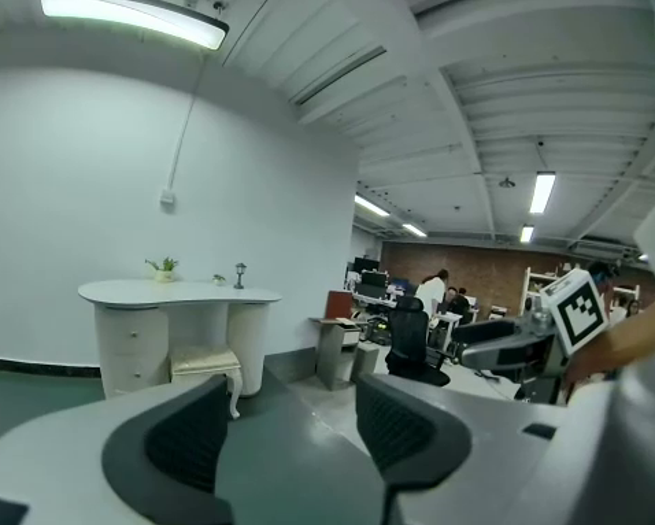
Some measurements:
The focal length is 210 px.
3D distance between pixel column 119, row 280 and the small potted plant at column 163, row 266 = 12.4 inches
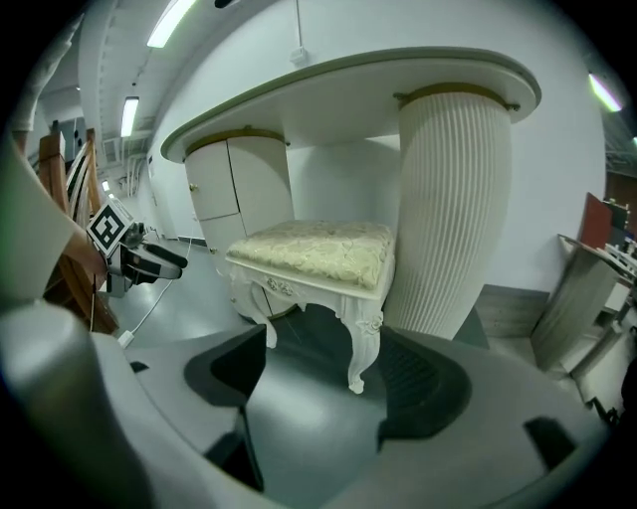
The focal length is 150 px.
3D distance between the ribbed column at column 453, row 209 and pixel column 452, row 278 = 6.5 inches
